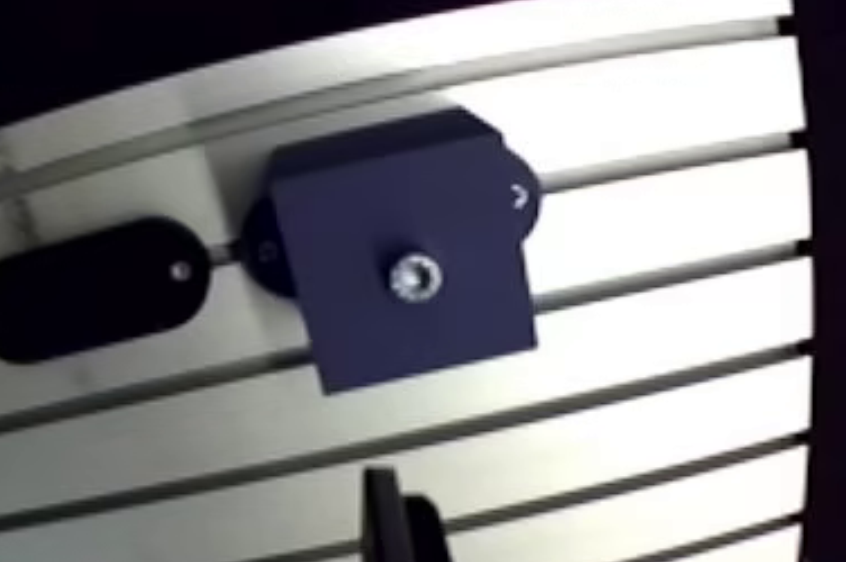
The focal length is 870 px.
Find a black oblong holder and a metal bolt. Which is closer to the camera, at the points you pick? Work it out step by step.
Black oblong holder: pixel (104, 288), depth ≈ 33.3 cm
Metal bolt: pixel (415, 277), depth ≈ 26.7 cm
Comparison: 26.7 < 33.3
Answer: metal bolt
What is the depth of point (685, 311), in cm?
35.0
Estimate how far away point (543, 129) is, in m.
0.32
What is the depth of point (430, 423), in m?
0.37
